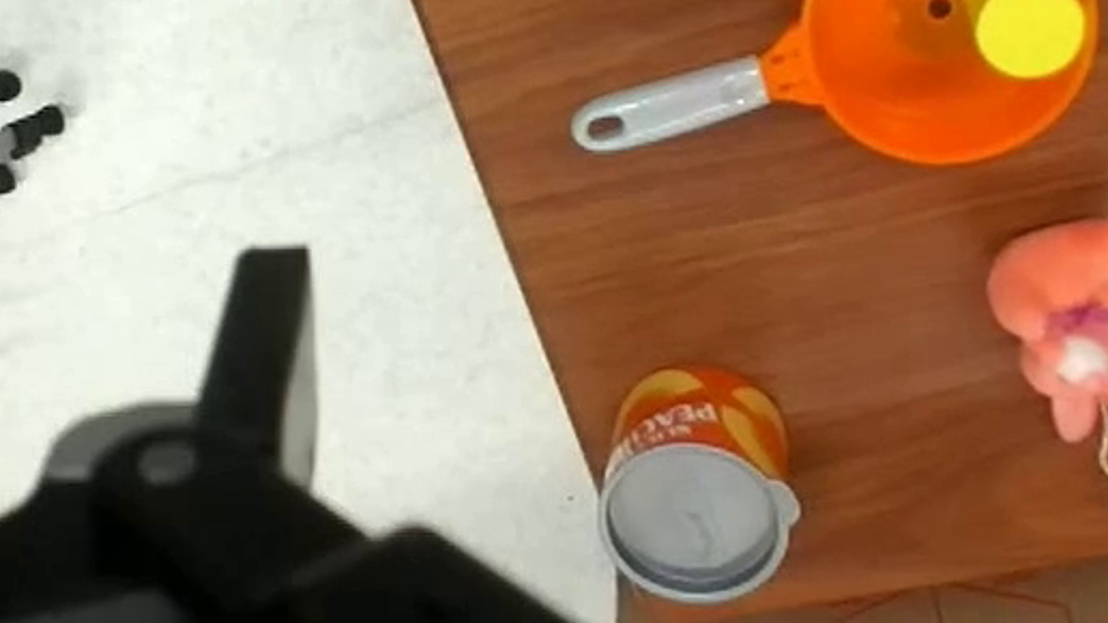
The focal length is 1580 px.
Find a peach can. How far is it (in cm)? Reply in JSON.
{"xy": [703, 508], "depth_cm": 56.2}
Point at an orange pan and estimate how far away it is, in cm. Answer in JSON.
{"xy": [892, 93], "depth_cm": 53.7}
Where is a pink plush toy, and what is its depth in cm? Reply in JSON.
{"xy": [1055, 301], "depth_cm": 53.8}
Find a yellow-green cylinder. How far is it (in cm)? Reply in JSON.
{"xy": [1029, 29], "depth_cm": 45.2}
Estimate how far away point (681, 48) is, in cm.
55.6
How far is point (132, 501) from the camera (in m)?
0.110
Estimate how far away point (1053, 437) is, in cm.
58.5
